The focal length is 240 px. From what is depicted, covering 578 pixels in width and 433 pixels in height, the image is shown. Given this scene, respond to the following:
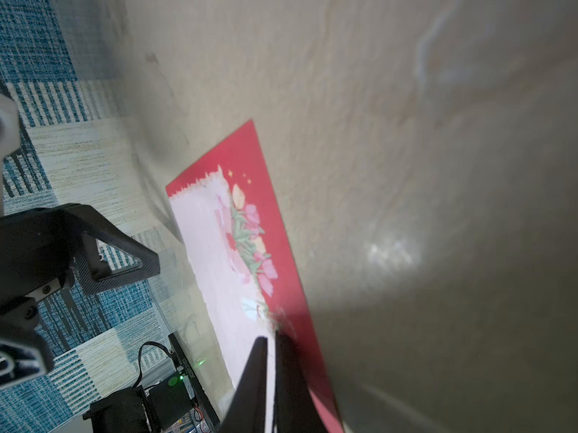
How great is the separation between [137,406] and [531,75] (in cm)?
50.9

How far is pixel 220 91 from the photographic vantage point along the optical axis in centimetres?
7.4

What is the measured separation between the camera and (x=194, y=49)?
0.077m

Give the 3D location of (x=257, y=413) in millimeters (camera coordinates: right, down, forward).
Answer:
(-8, 48, 63)

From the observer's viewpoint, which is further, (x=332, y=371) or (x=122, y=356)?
(x=122, y=356)

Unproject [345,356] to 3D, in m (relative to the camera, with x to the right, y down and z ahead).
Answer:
(0.016, 0.038, 0.072)

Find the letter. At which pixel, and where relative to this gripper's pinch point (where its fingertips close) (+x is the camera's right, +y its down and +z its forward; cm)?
(218, 262), offset (-3.1, -2.6, 3.5)

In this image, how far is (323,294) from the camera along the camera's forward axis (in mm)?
70

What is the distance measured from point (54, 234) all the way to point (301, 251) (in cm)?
19.9

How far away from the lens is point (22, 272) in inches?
5.86

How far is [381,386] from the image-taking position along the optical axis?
0.066m

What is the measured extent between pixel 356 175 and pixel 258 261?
0.055 metres

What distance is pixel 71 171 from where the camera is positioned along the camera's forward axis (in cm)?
47.1

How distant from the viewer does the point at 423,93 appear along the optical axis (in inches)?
1.47

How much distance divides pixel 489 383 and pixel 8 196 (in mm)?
676

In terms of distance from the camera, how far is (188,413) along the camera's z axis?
37.7cm

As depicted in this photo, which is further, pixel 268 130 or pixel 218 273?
pixel 218 273

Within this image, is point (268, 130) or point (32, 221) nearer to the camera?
point (268, 130)
